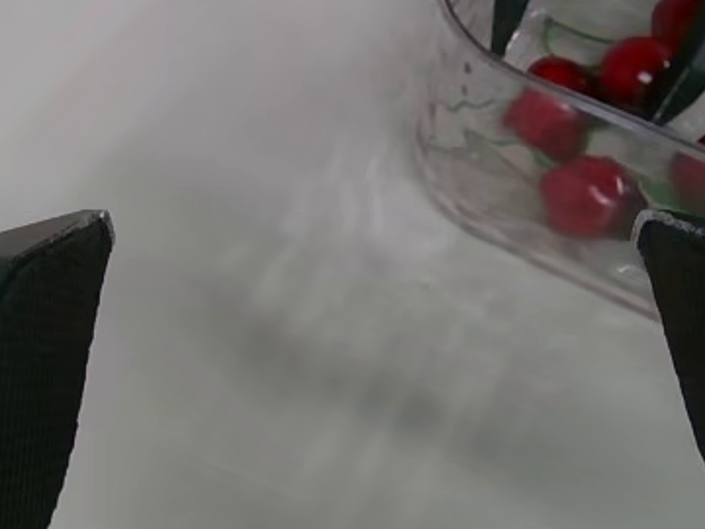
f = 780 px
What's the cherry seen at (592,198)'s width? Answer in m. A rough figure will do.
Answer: 0.03
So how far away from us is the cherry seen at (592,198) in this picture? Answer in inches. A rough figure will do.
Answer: 9
